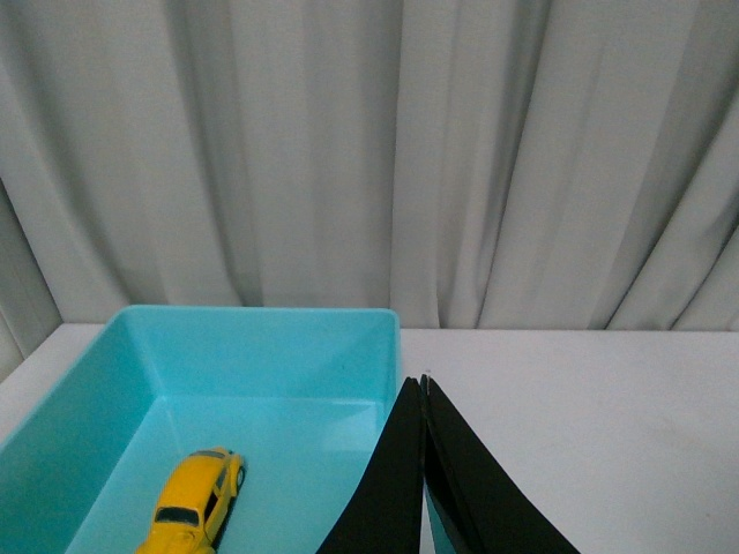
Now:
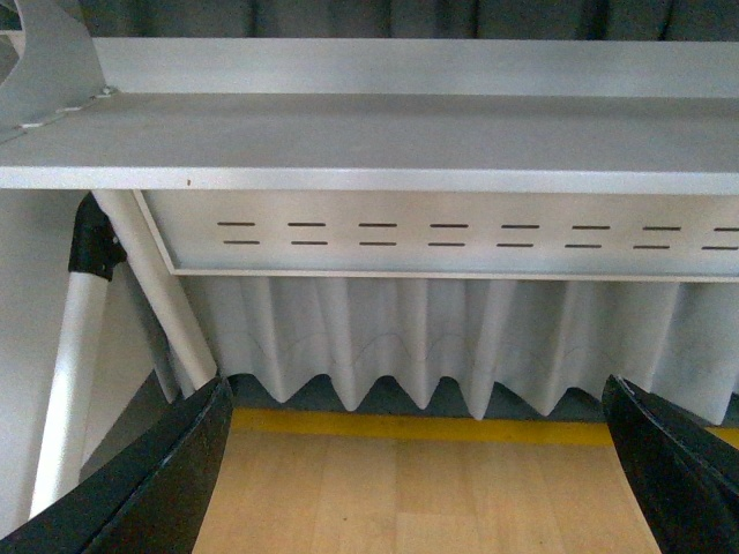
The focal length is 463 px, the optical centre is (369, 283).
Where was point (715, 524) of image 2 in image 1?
on the gripper
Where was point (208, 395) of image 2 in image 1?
on the gripper
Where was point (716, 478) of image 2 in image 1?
on the gripper
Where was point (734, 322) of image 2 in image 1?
out of view
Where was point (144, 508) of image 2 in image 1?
on the gripper
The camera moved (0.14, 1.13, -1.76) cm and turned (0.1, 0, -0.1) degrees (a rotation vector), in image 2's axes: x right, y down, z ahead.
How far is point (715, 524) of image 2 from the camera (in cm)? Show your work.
In image 1: it moves with the camera, so can't triangulate
Depth by eye ≈ 7.1 cm
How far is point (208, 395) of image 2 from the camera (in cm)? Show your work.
In image 1: it moves with the camera, so can't triangulate
Depth by eye ≈ 9.0 cm
